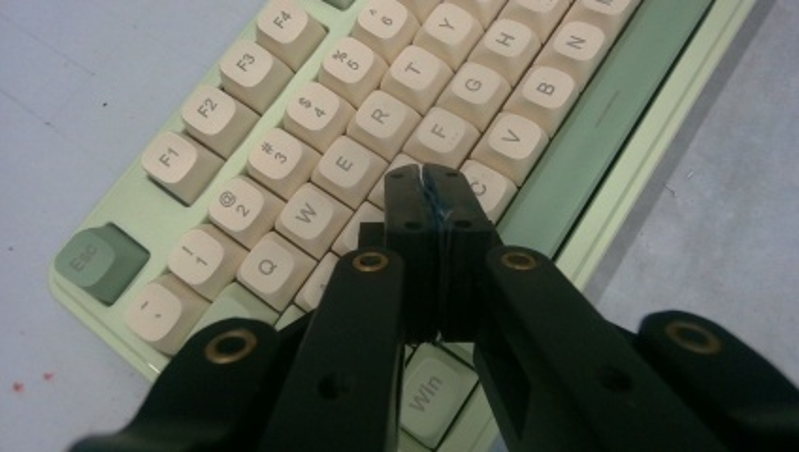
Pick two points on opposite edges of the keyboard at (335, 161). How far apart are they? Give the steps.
Physical span ≈ 19.8 cm
Opposite edges: (89, 215), (701, 83)
Span in the image = sqrt((701 - 89)^2 + (215 - 83)^2) = 626 px
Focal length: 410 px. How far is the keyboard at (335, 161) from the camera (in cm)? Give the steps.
Distance from the camera = focal length * physical span / span in the image = 410 * 19.8 / 626 = 13.0 cm
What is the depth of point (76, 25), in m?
0.200
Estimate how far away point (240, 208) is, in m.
0.120
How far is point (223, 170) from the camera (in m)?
0.130
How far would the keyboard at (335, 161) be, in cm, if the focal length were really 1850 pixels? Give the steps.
Distance from the camera = focal length * physical span / span in the image = 1850 * 19.8 / 626 = 58.5 cm
